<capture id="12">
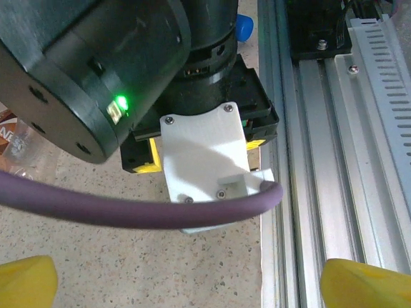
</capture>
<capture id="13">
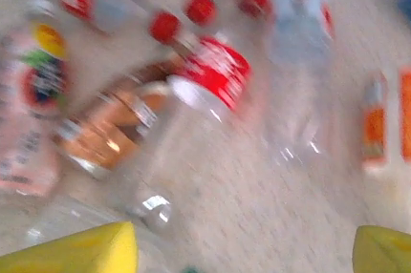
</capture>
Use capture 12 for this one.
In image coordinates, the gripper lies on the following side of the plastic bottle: right.
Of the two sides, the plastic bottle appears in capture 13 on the right.
